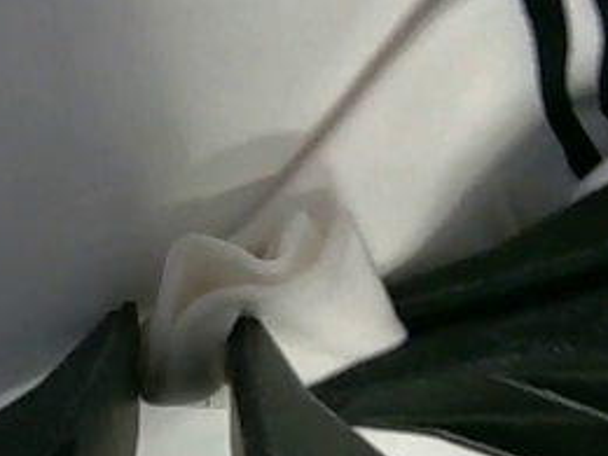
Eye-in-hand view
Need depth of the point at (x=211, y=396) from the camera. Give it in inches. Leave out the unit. 6.0
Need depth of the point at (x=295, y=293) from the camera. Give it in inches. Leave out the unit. 5.8
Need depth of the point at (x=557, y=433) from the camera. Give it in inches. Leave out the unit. 7.5
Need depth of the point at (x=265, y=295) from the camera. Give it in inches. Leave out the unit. 5.7
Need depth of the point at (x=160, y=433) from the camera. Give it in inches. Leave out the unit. 7.0
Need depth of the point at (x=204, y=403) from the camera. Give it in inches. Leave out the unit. 6.1
